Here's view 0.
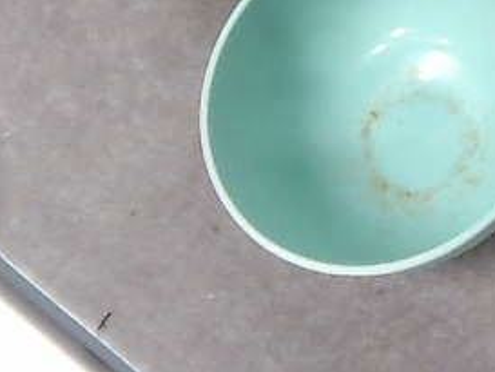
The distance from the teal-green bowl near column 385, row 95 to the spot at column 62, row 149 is 15.2 cm.
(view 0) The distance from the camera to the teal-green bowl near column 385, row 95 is 30.7 cm.
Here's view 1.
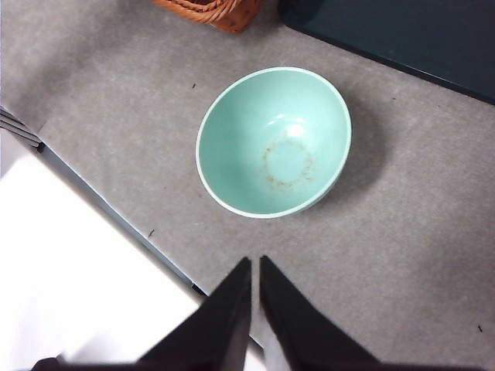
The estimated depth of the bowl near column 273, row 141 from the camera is 31.4 cm.
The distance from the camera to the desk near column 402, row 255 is 25.6 cm.
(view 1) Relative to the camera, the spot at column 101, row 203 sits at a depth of 37.3 cm.
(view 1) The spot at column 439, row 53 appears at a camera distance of 28.3 cm.
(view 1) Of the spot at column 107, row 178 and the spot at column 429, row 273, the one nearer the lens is the spot at column 429, row 273.
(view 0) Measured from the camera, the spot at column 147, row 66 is 37.0 cm away.
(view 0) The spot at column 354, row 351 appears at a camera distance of 28.9 cm.
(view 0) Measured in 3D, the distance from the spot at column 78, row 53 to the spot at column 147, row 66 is 4.0 cm.
